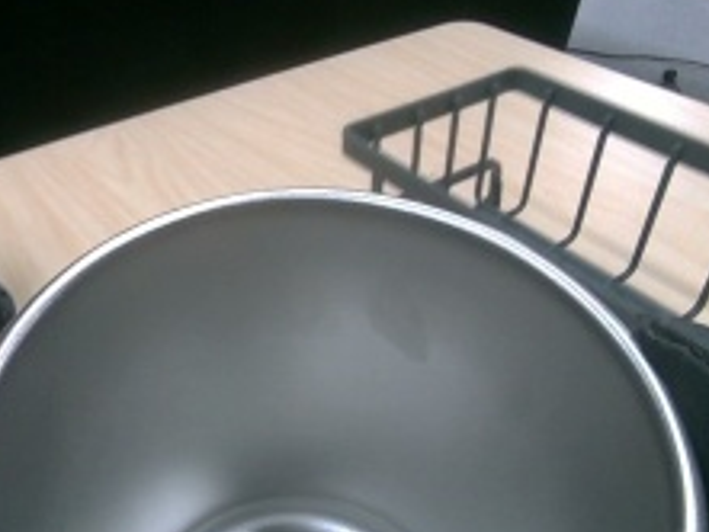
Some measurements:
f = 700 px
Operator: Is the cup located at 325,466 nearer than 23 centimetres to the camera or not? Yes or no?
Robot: Yes
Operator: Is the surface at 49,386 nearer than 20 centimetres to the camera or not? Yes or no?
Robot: Yes
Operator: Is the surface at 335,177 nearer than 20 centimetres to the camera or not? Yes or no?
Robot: No
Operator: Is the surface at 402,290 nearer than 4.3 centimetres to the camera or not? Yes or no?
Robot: No
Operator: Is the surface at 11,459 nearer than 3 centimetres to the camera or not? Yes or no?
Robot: No
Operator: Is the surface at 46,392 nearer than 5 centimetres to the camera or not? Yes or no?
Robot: No
